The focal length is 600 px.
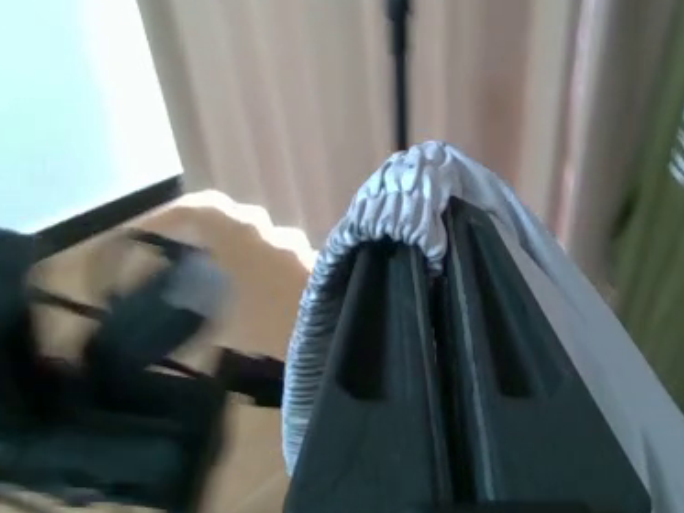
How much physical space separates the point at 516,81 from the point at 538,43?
0.195 feet

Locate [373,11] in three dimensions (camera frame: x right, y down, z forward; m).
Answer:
(0.048, -0.365, 0.882)

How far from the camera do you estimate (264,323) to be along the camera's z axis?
1.417 m

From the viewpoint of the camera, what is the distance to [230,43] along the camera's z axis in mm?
1158

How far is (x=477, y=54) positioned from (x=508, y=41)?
5.7cm

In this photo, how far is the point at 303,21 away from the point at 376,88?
16.9 cm

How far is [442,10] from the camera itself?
813 mm

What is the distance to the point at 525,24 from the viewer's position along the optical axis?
2.292 feet

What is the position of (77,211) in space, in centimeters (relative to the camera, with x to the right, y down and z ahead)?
(-83.4, -14.3, 196.1)

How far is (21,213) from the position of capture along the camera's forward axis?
6.197 ft

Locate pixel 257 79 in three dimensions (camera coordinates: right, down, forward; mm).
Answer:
(-161, -344, 1169)

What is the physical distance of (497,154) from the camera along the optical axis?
85.7cm

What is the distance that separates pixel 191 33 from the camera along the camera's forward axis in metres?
1.230

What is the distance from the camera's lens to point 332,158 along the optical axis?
3.773ft

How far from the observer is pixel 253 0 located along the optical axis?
41.27 inches
